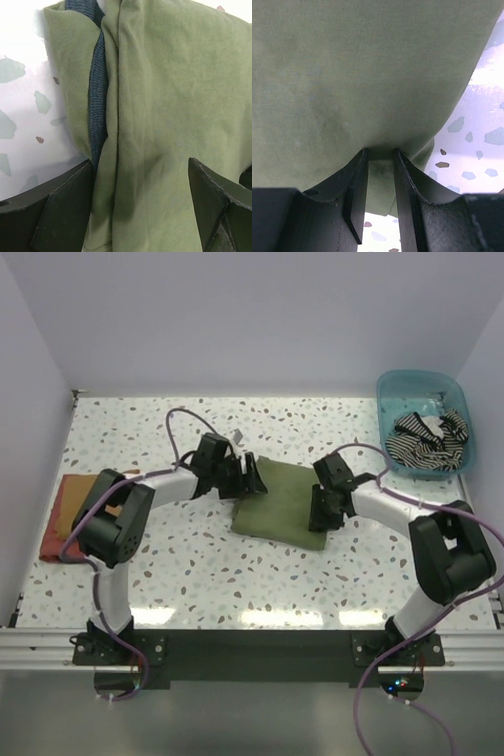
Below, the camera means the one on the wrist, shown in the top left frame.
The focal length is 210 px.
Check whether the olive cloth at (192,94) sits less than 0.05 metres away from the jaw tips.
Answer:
No
